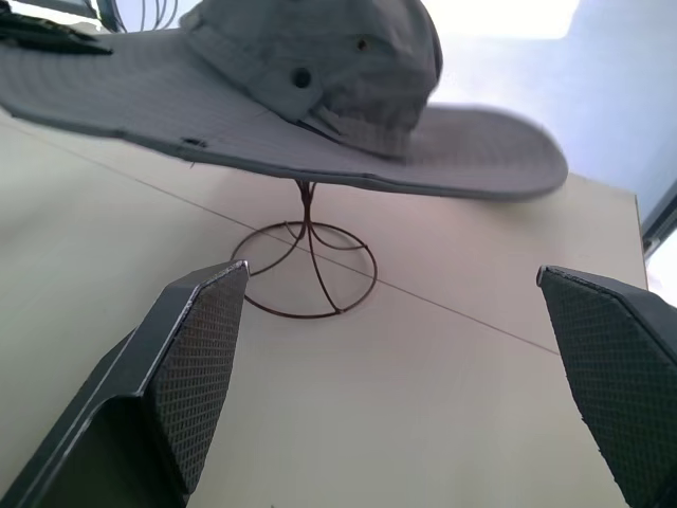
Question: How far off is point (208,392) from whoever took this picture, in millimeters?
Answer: 75mm or so.

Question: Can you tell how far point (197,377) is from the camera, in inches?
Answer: Depth: 2.8in.

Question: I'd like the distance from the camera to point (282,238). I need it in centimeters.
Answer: I'd estimate 41.7cm.

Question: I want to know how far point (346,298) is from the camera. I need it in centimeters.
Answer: It's roughly 36.5cm from the lens.

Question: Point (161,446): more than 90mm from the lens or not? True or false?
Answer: false

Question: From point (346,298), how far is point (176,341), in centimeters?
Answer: Around 30.4cm.

